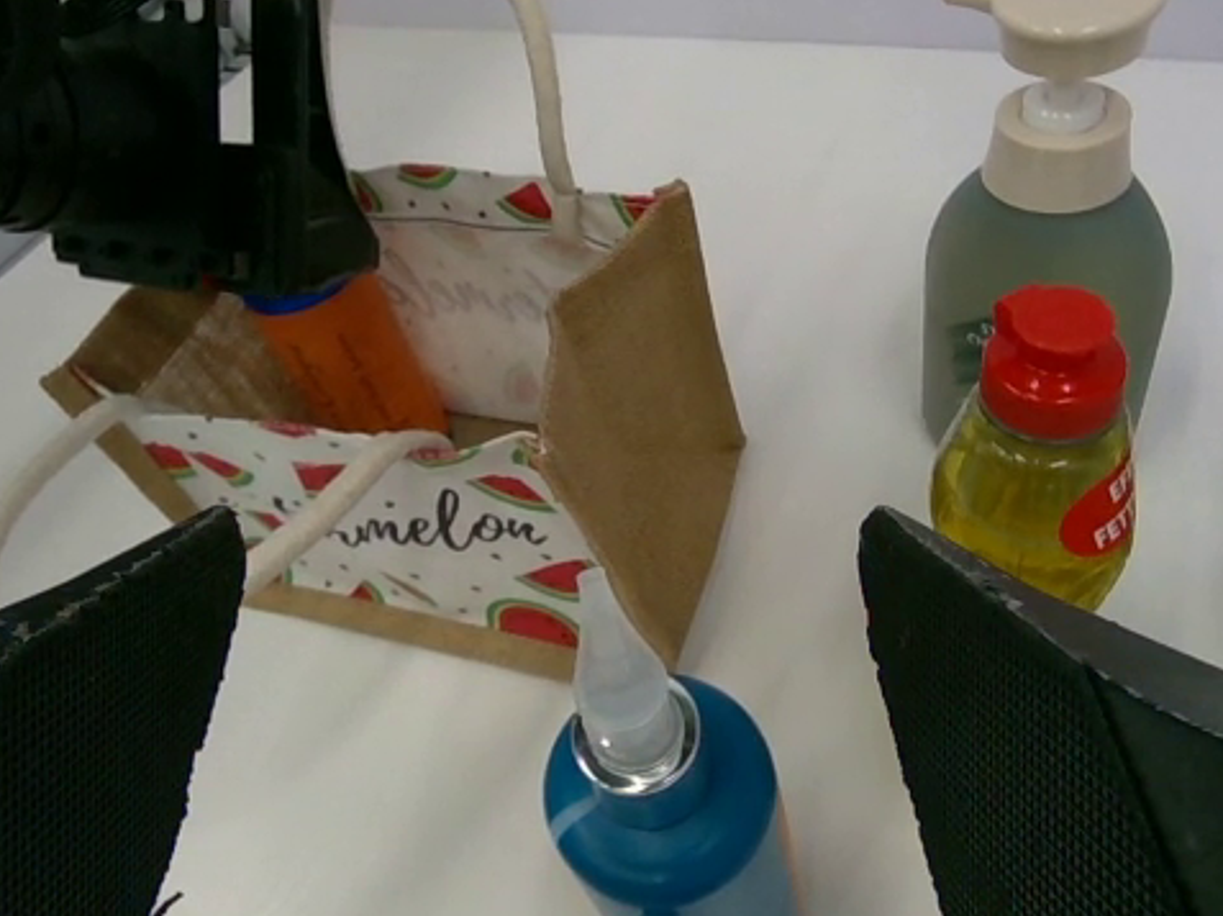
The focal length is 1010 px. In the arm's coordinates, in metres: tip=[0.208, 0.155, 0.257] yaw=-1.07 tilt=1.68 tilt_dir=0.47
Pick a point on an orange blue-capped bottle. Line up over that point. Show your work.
Orange blue-capped bottle: at (357, 355)
Where the gripper would land: (646, 786)
Error right in the picture ≈ -0.122 m
Error up in the picture ≈ 0.229 m
Picture right, in the arm's axes = (cos(yaw), sin(yaw)) = (cos(-1.07), sin(-1.07)) = (0.480, -0.877)
Picture up, in the arm's axes = (-sin(yaw), cos(yaw)) = (0.877, 0.480)
Move = error right * picture right + error up * picture up = -0.122 * (0.480, -0.877) + 0.229 * (0.877, 0.480) = (0.142, 0.217) m
New position = tip + move = (0.208, 0.155) + (0.142, 0.217) = (0.350, 0.372) m
Length of the move = sqrt(0.142^2 + 0.217^2) = 0.259 m
Lined up before the move (within 0.02 m)? 0.259 >= 0.02, so no
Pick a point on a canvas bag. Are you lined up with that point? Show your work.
Canvas bag: at (639, 378)
Where the gripper would land: (646, 786)
Error right in the picture ≈ -0.001 m
Error up in the picture ≈ 0.185 m
Picture right, in the arm's axes = (cos(yaw), sin(yaw)) = (cos(-1.07), sin(-1.07)) = (0.480, -0.877)
Picture up, in the arm's axes = (-sin(yaw), cos(yaw)) = (0.877, 0.480)
Move = error right * picture right + error up * picture up = -0.001 * (0.480, -0.877) + 0.185 * (0.877, 0.480) = (0.162, 0.090) m
New position = tip + move = (0.208, 0.155) + (0.162, 0.090) = (0.370, 0.245) m
Length of the move = sqrt(0.162^2 + 0.090^2) = 0.185 m
Lined up (within 0.02 m)? 0.185 >= 0.02, so no
